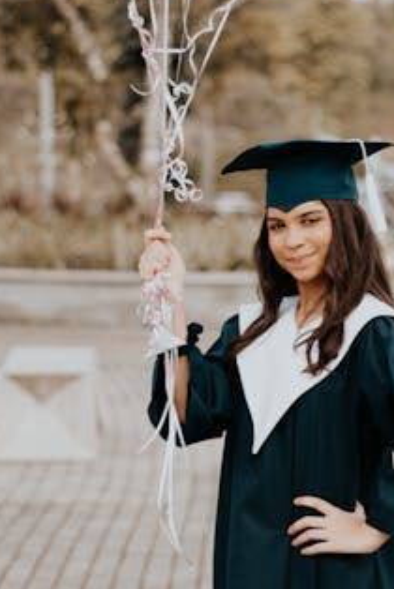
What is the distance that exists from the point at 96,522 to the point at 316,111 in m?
57.3

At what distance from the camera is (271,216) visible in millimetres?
4628

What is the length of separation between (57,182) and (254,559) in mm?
46568

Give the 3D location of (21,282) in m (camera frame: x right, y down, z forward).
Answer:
(-1.87, -0.13, 25.13)

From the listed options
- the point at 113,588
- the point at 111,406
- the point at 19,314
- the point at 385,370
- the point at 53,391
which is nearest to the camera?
the point at 385,370

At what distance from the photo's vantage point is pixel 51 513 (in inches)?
462

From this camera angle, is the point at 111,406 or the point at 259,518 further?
the point at 111,406

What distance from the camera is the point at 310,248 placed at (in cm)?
459

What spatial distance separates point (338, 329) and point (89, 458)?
9.26 meters

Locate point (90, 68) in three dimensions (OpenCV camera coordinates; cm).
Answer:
(-109, -233, 2449)

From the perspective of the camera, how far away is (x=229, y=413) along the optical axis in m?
4.65

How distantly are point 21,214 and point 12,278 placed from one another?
338 centimetres

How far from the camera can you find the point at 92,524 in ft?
37.3

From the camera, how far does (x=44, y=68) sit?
76.6 feet

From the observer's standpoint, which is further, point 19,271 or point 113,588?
point 19,271

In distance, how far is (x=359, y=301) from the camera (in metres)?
4.56

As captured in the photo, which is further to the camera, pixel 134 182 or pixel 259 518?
pixel 134 182

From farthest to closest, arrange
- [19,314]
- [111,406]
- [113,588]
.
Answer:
[19,314] → [111,406] → [113,588]

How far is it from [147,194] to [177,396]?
2129 centimetres

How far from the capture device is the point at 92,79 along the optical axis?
25.4 meters

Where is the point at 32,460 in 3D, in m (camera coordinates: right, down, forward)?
(-0.95, 0.96, 13.66)

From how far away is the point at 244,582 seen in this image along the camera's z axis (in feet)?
14.8

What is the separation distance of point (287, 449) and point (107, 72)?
71.1ft
